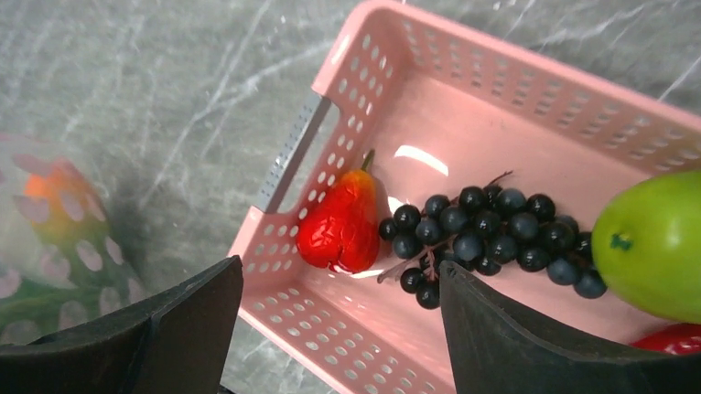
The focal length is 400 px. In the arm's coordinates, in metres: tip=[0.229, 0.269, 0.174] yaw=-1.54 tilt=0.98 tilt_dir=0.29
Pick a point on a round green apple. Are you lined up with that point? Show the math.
Round green apple: at (663, 232)
Spot straight below the gripper: (413, 256)
Gap right in the picture ≈ 0.127 m
Gap up in the picture ≈ 0.014 m
Picture right, in the arm's axes = (cos(yaw), sin(yaw)) = (cos(-1.54), sin(-1.54)) = (0.031, -1.000)
Picture up, in the arm's axes = (-sin(yaw), cos(yaw)) = (1.000, 0.031)
Move = gap right · picture right + gap up · picture up = 0.127 · (0.031, -1.000) + 0.014 · (1.000, 0.031) = (0.018, -0.127) m
Goal = tip + move = (0.229, 0.269) + (0.018, -0.127) = (0.247, 0.142) m
Length of the move = √(0.018² + (-0.127)²) = 0.128 m
Lined up (within 0.02 m)? 0.128 ≥ 0.02, so no
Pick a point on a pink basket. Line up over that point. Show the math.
Pink basket: at (467, 109)
Spot straight below the gripper: (413, 256)
Gap right in the picture ≈ 0.034 m
Gap up in the picture ≈ 0.105 m
Picture right, in the arm's axes = (cos(yaw), sin(yaw)) = (cos(-1.54), sin(-1.54)) = (0.031, -1.000)
Picture up, in the arm's axes = (-sin(yaw), cos(yaw)) = (1.000, 0.031)
Move = gap right · picture right + gap up · picture up = 0.034 · (0.031, -1.000) + 0.105 · (1.000, 0.031) = (0.106, -0.031) m
Goal = tip + move = (0.229, 0.269) + (0.106, -0.031) = (0.335, 0.238) m
Length of the move = √(0.106² + (-0.031)²) = 0.110 m
Lined up before the move (within 0.02 m)? 0.110 ≥ 0.02, so no
